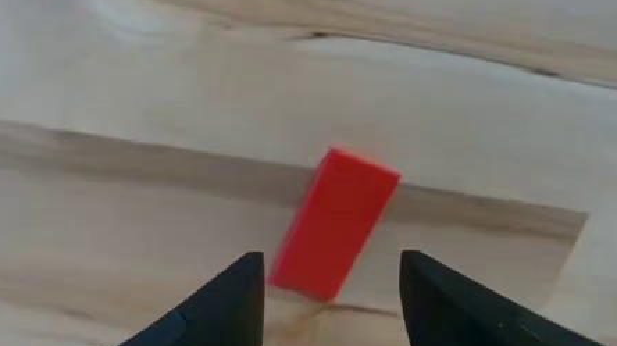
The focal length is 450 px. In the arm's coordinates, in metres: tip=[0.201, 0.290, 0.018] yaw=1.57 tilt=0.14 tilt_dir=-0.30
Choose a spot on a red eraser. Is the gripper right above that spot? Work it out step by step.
Red eraser: pixel (335, 221)
Spot straight below the gripper: (336, 224)
Offset right in the picture ≈ 0.000 m
Offset up in the picture ≈ 0.001 m
Picture right, in the arm's axes = (cos(yaw), sin(yaw)) = (cos(1.57), sin(1.57)) = (0.001, 1.000)
Picture up, in the arm's axes = (-sin(yaw), cos(yaw)) = (-1.000, 0.001)
Move = offset right × picture right + offset up × picture up = 0.000 × (0.001, 1.000) + 0.001 × (-1.000, 0.001) = (-0.001, 0.000) m
New position = tip + move = (0.201, 0.290) + (-0.001, 0.000) = (0.200, 0.290) m
Distance to move = √((-0.001)² + 0.000²) = 0.001 m
Lined up (within 0.02 m)? 0.001 < 0.02, so yes
